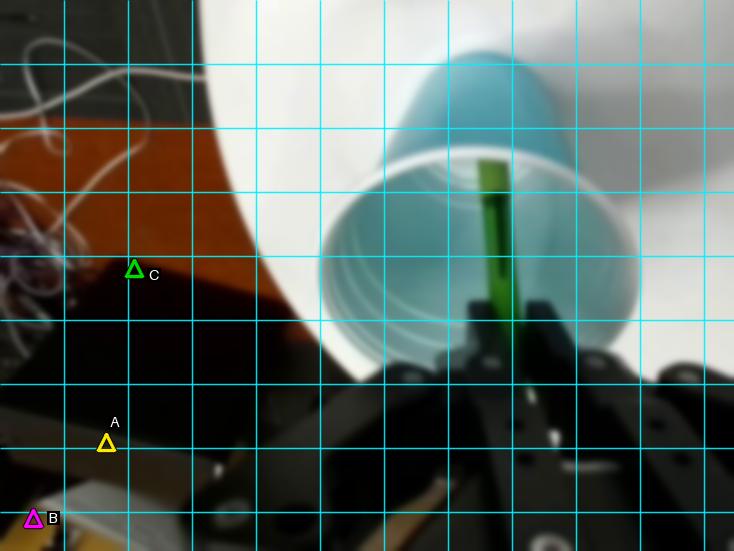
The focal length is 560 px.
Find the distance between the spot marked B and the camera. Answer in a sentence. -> Seen from the camera, the spot marked B lies at a depth of 154.4 centimeters.
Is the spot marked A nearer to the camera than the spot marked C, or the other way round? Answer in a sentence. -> In this photo, of the spot marked C and the spot marked A, the one closer to the camera is the spot marked A.
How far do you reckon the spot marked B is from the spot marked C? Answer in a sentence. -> A straight line from the spot marked B to the spot marked C would be 77.0 centimeters long.
